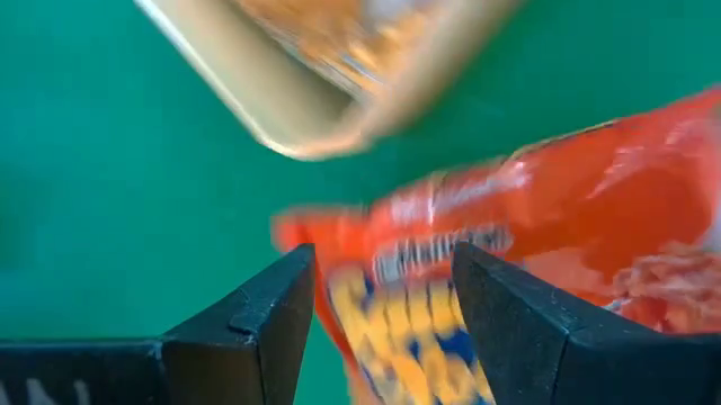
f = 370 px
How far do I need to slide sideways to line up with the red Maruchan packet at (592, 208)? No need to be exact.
right by 6 cm
